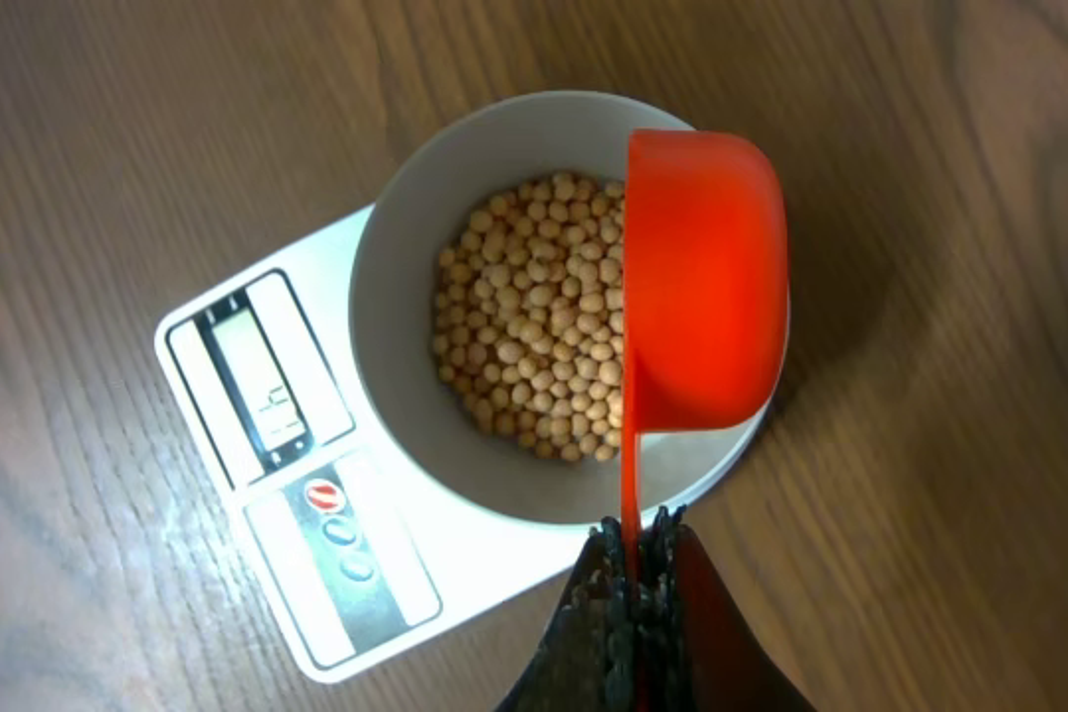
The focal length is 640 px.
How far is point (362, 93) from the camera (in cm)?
26.4
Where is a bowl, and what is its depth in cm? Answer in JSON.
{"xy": [546, 131], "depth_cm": 18.9}
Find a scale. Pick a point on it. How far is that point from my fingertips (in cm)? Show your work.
Where the fingertips would meet: pixel (621, 588), depth ≈ 9.5 cm
Scale: pixel (384, 560), depth ≈ 23.1 cm
Ahead = object depth − fingertip depth = 23.1 − 9.5 = 13.6 cm
Right of the fingertips ≈ -8.6 cm
Down from the fingertips ≈ 4.0 cm
Total distance = √(ahead² + right² + down²) = √(13.6² + (-8.6)² + 4.0²) = 16.6 cm
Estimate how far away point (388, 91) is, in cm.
26.4
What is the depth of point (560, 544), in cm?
22.9
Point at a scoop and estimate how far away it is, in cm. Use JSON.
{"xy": [705, 224], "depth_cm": 11.2}
